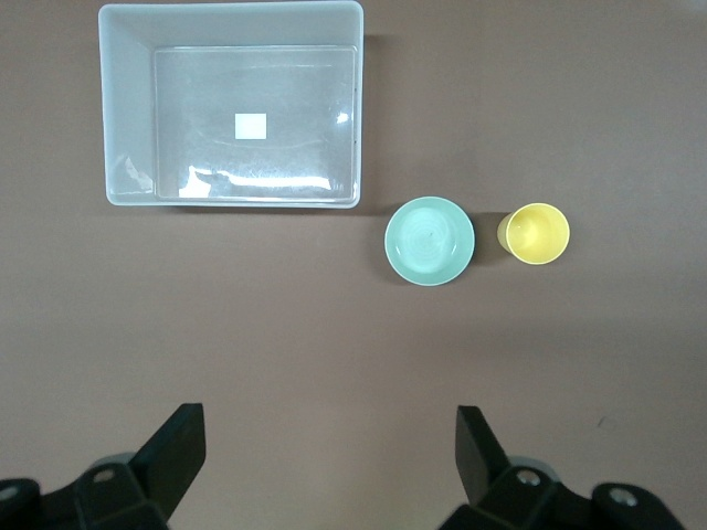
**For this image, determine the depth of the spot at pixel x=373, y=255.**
~62.7 centimetres.

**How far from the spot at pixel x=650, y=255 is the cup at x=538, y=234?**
~17.2 centimetres.

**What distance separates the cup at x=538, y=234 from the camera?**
~58.7 centimetres.

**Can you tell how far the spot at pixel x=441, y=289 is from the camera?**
~62.7 centimetres.

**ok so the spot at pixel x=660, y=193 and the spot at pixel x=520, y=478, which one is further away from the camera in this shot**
The spot at pixel x=660, y=193.

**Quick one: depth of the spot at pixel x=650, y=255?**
~60.6 centimetres.

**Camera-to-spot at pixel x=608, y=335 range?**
~62.1 centimetres.

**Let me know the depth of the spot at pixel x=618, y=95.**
~58.4 centimetres.

